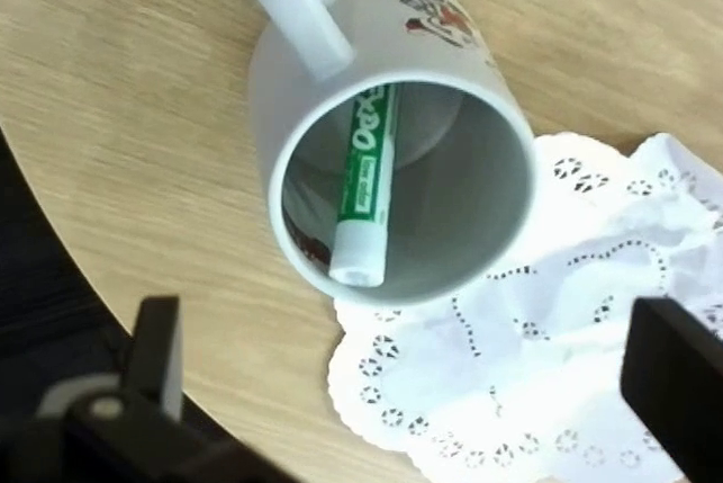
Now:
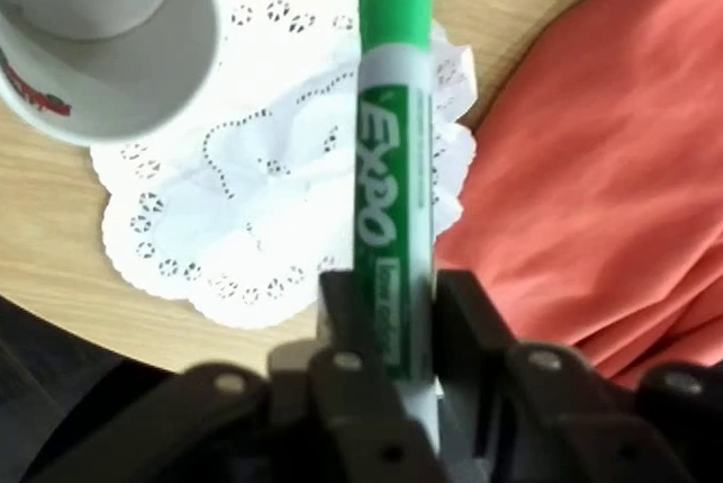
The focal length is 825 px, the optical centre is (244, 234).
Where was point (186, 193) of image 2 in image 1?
[425, 342]
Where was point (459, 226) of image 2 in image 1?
out of view
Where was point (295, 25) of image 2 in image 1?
[582, 184]
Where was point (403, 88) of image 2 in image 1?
moved
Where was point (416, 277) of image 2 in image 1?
moved
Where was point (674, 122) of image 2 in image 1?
out of view
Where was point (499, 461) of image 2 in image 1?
on the gripper
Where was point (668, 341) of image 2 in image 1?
out of view
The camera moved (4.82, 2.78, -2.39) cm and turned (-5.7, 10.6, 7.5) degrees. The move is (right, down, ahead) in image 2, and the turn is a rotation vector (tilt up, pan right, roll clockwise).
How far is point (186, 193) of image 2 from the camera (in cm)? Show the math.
Match in image 1: (425, 342)
Lens distortion: small
Corrected for the turn = (425, 342) rotated by (5.7, -10.6, -7.5) degrees = (276, 244)
Disparity in x = 276 - 186 = 90 px
Pixels from centre = 276 - 244 = 32 px
Depth = (focal length · move right - pixels from centre · move ahead) / disparity = (825 · 4.82 - 32 · (-2.39)) / 90 = (3976.5 - (-76.48)) / 90 = 4052.98 / 90 = 45.0 cm
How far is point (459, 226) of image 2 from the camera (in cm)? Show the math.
Match in image 1: out of view, so can't triangulate
Estimated depth ≈ 47.9 cm
